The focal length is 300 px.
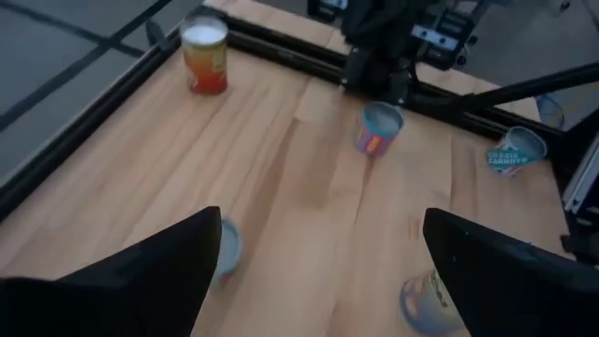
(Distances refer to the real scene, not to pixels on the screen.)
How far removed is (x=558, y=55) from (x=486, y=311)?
342.5 cm

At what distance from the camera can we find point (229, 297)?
33.9cm

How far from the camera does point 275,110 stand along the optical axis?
515mm

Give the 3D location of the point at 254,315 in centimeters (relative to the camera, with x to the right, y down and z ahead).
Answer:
(-5.2, 15.9, 33.3)

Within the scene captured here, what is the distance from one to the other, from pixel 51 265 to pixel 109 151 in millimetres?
159

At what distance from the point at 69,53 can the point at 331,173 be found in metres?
1.94

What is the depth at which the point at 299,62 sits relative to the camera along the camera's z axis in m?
0.58

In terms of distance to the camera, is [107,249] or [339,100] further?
[339,100]

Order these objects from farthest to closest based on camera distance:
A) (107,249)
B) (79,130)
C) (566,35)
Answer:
(566,35), (79,130), (107,249)

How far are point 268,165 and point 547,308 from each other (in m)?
0.40

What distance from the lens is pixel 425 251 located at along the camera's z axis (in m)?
0.41

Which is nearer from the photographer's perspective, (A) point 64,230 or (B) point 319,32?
(A) point 64,230

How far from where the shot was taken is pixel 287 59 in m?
0.58

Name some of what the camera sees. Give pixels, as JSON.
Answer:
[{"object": "can", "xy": [225, 248]}]

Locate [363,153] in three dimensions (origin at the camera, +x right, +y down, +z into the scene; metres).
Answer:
(0.101, -0.028, 0.493)

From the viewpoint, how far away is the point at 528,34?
2689 mm

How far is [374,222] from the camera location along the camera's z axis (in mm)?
425

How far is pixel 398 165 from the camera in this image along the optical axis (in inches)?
19.38
